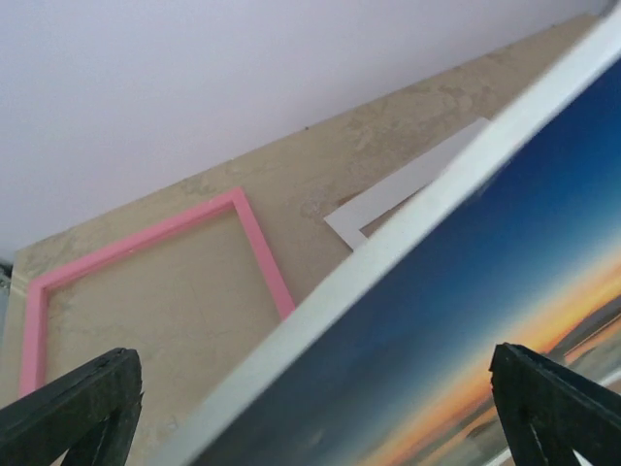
Q: Point column 89, row 87 — depth? (in cm) Tell me briefly.
A: Estimated at 48.1 centimeters.
Q: Please tell me the depth of point column 332, row 254 as seen from the camera. (in cm) Tell me briefly.
A: Around 49.1 centimeters.
Q: Please tell me the depth of point column 441, row 29 as seen from the camera. (in cm) Answer in a sentence.
A: Point column 441, row 29 sits about 61.9 centimeters away.
Q: If you stretched a string from point column 558, row 372 straight to point column 173, row 228, how long would it be? (in cm) Answer in a sentence.
A: I'd say 55.3 centimeters.
Q: Quick one: point column 558, row 372 or point column 173, row 228, which is farther out from the camera? Answer in a sentence.
A: Point column 173, row 228 is more distant.
Q: Estimate the distance from the camera to point column 62, row 111. (in cm) Tell me briefly.
A: Close to 48.9 centimeters.
Q: i need the depth for point column 212, row 76
(in cm) Tell me briefly.
A: 53.1 centimeters from the camera.
